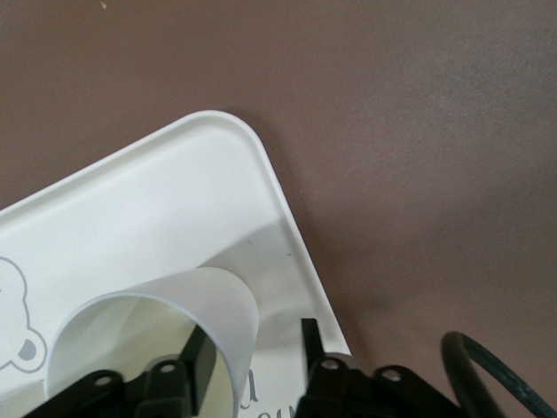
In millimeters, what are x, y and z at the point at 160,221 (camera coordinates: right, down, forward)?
(-72, 8, 208)

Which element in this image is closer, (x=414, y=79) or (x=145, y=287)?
(x=145, y=287)

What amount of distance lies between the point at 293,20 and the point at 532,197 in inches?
6.28

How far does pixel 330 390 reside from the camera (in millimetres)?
101

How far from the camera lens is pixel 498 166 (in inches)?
7.04

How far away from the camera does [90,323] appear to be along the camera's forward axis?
0.15m

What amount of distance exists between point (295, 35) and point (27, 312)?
0.25 metres

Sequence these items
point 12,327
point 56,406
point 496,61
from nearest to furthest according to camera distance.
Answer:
point 56,406 → point 496,61 → point 12,327

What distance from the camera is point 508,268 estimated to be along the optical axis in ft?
0.59

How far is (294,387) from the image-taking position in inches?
7.92

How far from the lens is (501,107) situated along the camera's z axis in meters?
0.18

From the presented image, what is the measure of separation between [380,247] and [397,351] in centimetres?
6.1

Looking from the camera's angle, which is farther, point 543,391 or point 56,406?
point 543,391

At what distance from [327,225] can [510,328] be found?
0.368 feet

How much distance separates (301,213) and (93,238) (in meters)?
0.13

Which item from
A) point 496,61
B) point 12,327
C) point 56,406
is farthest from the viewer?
point 12,327

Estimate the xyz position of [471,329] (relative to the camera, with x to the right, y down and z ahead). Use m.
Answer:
(0.105, 0.066, 0.186)

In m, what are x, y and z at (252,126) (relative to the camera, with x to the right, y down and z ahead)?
(-0.015, -0.048, 0.198)

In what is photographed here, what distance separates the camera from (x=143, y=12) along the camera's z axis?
20.4 centimetres

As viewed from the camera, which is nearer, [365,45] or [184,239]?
[365,45]

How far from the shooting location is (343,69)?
0.19 metres

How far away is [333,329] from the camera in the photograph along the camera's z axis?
0.640 feet

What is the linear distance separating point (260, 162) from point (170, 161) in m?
0.05
